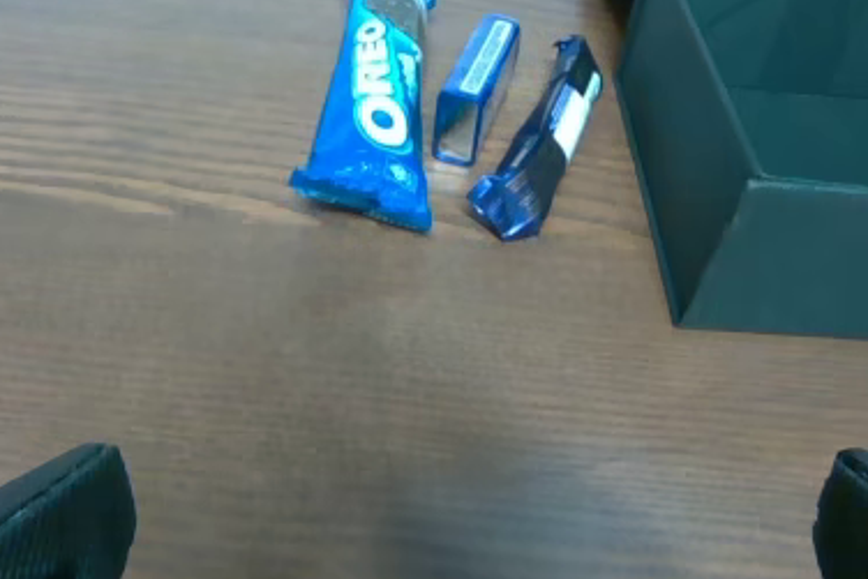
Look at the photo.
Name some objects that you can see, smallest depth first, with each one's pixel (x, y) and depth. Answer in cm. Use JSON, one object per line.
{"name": "dark blue snack bar", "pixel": [515, 201], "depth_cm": 31.8}
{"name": "small blue box", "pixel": [474, 91], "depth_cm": 33.4}

